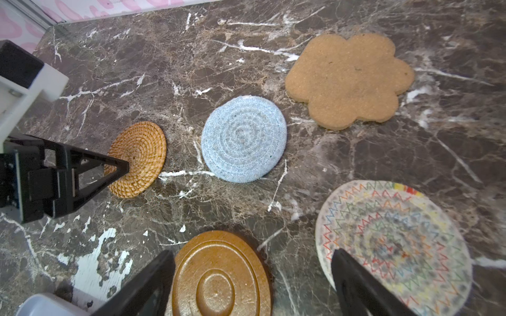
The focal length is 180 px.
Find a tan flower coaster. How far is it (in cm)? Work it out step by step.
Position in the image: (348, 77)
Opposite edges: (304, 49), (396, 110)
Size in the image = √((396 − 304)² + (110 − 49)²) = 110 px
True size ≈ 12.2 cm
Distance = focal length × true size / size in the image = 180 × 12.2 / 110 = 20.0 cm
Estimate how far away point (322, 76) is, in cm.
20.6
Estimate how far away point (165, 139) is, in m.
0.249
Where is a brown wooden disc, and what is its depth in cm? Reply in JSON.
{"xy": [220, 284], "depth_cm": 17.5}
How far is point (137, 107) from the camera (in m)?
0.289
